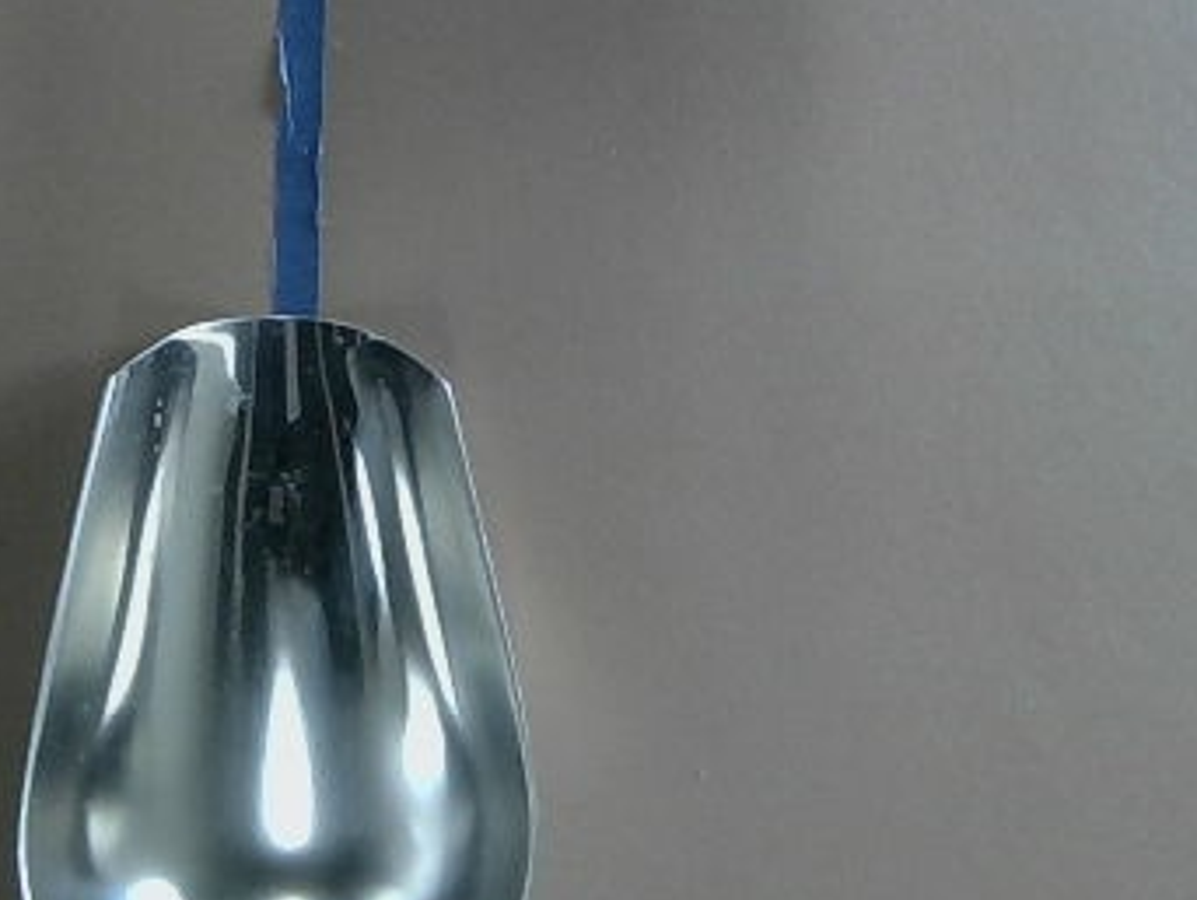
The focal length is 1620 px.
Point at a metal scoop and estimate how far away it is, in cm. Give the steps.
Location: (274, 793)
Edges: (36, 710), (519, 710)
Apparent size = 519 - 36 = 483 px
Actual size ≈ 9.4 cm
Depth = focal length · actual size / apparent size = 1620 · 9.4 / 483 = 31.5 cm
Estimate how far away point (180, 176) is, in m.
0.35
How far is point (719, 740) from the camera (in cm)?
34.6
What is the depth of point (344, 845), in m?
0.32
